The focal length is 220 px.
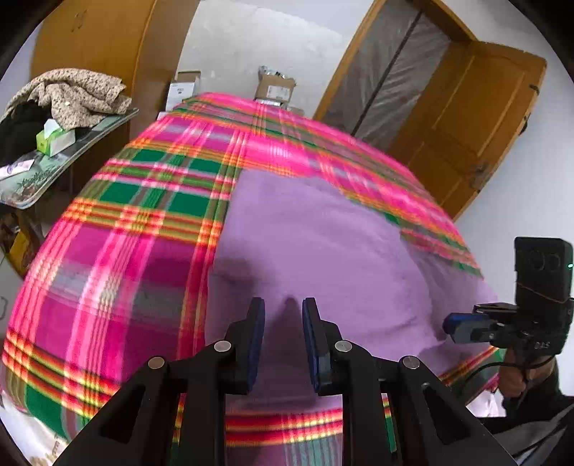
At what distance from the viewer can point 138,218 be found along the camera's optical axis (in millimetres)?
162

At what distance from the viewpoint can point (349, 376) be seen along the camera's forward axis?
0.06 metres

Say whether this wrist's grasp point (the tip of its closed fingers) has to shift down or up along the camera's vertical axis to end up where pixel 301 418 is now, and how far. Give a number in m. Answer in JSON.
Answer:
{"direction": "down", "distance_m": 0.075}

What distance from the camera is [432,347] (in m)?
0.16

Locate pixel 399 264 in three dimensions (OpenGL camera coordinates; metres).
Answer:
(0.117, -0.018, -0.206)

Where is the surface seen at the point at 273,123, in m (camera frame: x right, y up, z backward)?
(-0.027, 0.282, -0.452)

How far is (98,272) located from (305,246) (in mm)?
164

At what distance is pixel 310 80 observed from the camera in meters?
1.10

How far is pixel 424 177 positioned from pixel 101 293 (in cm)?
168.7

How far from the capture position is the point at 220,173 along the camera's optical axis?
9.67 inches

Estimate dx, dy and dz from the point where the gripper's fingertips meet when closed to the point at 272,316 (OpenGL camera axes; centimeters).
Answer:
(-0.8, -0.9, -0.3)

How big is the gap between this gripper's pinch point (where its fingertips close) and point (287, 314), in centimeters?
1.1

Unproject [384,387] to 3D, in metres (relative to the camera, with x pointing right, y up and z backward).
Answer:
(0.037, -0.053, -0.065)

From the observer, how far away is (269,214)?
18.4 cm

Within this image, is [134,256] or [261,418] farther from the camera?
[134,256]

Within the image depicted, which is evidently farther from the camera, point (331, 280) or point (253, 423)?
point (331, 280)

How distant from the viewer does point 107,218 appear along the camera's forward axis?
148 mm

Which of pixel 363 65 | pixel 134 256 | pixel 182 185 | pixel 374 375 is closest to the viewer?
pixel 374 375

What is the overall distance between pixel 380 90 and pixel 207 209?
1897 mm

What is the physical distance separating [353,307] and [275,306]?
60mm

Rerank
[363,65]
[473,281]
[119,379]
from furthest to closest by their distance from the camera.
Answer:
[363,65], [473,281], [119,379]

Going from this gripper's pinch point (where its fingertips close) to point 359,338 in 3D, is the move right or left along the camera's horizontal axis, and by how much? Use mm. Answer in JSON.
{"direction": "right", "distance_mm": 52}

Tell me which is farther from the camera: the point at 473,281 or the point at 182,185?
the point at 473,281

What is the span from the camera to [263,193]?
200mm

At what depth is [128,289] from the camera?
4.83 inches

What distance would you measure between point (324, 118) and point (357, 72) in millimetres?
502

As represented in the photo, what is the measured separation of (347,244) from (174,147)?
0.25 m
